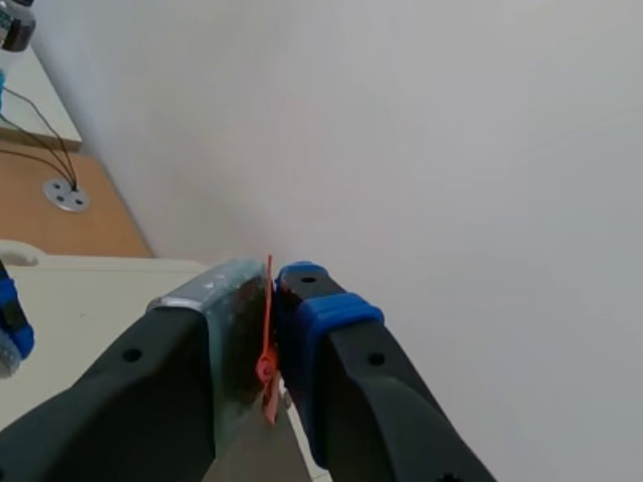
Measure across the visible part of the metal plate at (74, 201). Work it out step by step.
Actual span ≈ 7.3 cm
Edge pixels: (44, 184), (87, 207)
Span in the image = √((87 - 44)² + (207 - 184)²) = 49 px
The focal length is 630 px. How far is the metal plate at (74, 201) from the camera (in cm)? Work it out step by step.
Distance from the camera = focal length × actual span / span in the image = 630 × 7.3 / 49 = 93.9 cm
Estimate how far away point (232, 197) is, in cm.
89.5
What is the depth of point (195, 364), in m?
0.097
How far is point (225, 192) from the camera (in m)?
0.905
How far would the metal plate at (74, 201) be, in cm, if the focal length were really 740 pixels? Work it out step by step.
Distance from the camera = focal length × actual span / span in the image = 740 × 7.3 / 49 = 110.2 cm
